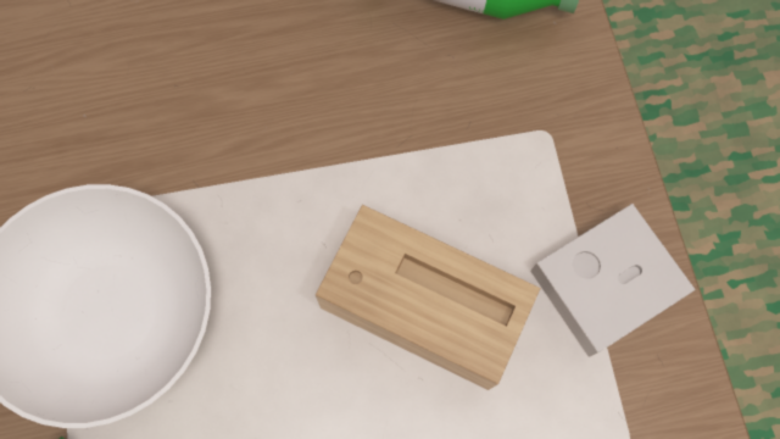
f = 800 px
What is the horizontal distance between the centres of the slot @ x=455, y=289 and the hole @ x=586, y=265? 0.100 metres
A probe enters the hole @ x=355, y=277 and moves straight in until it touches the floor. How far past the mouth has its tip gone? 0.006 metres
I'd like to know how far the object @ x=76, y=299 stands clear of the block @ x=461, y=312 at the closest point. 0.072 metres
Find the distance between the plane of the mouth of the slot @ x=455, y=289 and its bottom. 0.014 metres
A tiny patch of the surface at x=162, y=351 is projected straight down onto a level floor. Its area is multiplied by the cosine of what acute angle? 36°
